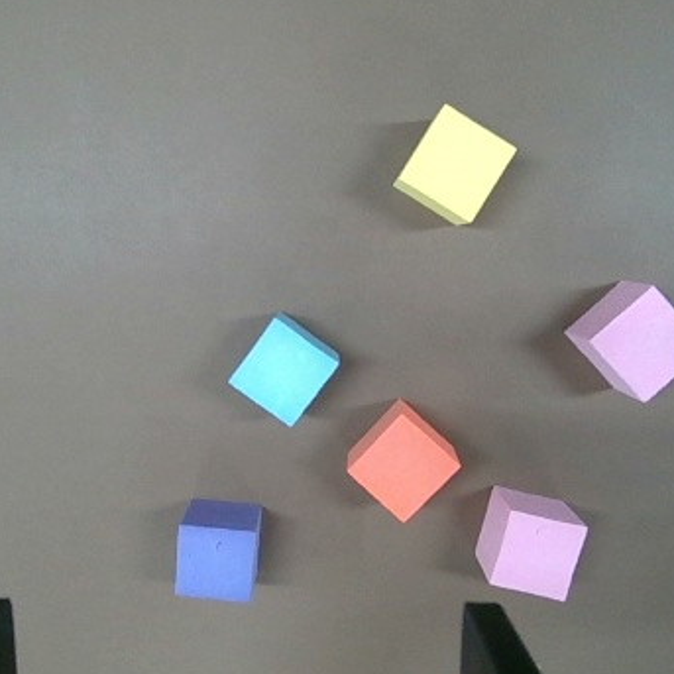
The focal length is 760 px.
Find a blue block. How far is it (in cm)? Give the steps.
Position in the image: (289, 364)
Opposite edges: (259, 406), (311, 334)
Span in pixels = sqrt((311 - 259)**2 + (406 - 334)**2) = 89 px
Actual span ~ 6.6 cm
Distance from the camera = focal length * actual span / span in pixels = 760 * 6.6 / 89 = 56.4 cm
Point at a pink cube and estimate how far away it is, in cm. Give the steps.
Position in the image: (529, 545)
Opposite edges: (482, 531), (579, 556)
Span in pixels = sqrt((579 - 482)**2 + (556 - 531)**2) = 100 px
Actual span ~ 7.4 cm
Distance from the camera = focal length * actual span / span in pixels = 760 * 7.4 / 100 = 56.2 cm
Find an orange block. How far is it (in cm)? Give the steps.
Position in the image: (403, 462)
Opposite edges: (372, 493), (433, 428)
Span in pixels = sqrt((433 - 372)**2 + (493 - 428)**2) = 89 px
Actual span ~ 6.7 cm
Distance from the camera = focal length * actual span / span in pixels = 760 * 6.7 / 89 = 57.2 cm
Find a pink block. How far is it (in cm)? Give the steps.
Position in the image: (629, 335)
Opposite edges: (601, 301), (671, 378)
Span in pixels = sqrt((671 - 601)**2 + (378 - 301)**2) = 104 px
Actual span ~ 7.6 cm
Distance from the camera = focal length * actual span / span in pixels = 760 * 7.6 / 104 = 55.5 cm
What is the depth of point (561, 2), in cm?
57.3
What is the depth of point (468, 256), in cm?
60.6
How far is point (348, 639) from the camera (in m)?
0.66
